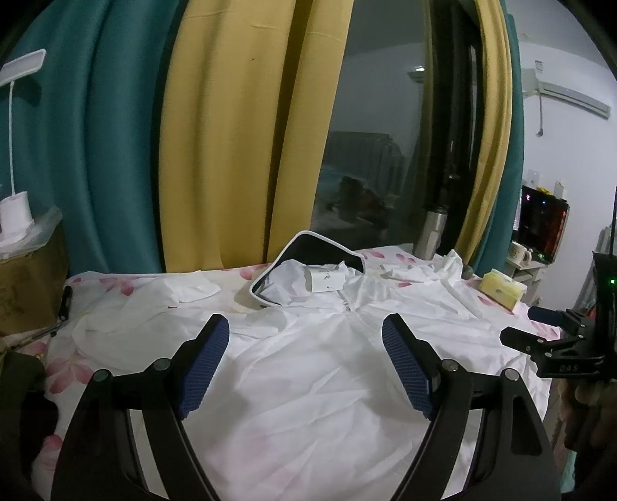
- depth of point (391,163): 976mm
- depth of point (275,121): 387mm
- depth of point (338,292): 435mm
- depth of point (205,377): 79mm
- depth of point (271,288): 389mm
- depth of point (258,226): 477mm
